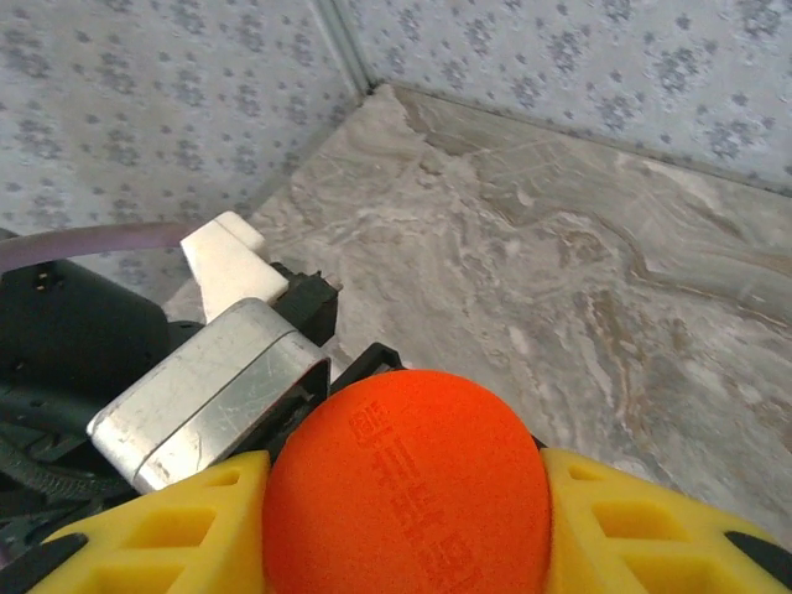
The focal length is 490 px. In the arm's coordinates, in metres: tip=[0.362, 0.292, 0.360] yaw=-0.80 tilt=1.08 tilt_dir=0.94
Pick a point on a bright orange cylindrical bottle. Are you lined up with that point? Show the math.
Bright orange cylindrical bottle: at (397, 452)
Spot straight below the gripper: (403, 480)
Offset right in the picture ≈ 0.004 m
Offset up in the picture ≈ 0.001 m
Picture right, in the arm's axes = (cos(yaw), sin(yaw)) = (cos(-0.80), sin(-0.80)) = (0.697, -0.717)
Picture up, in the arm's axes = (-sin(yaw), cos(yaw)) = (0.717, 0.697)
Move = offset right × picture right + offset up × picture up = 0.004 × (0.697, -0.717) + 0.001 × (0.717, 0.697) = (0.004, -0.002) m
Goal = tip + move = (0.362, 0.292) + (0.004, -0.002) = (0.366, 0.290) m
Distance to move = √(0.004² + (-0.002)²) = 0.004 m
Lined up (within 0.02 m)? 0.004 < 0.02, so yes
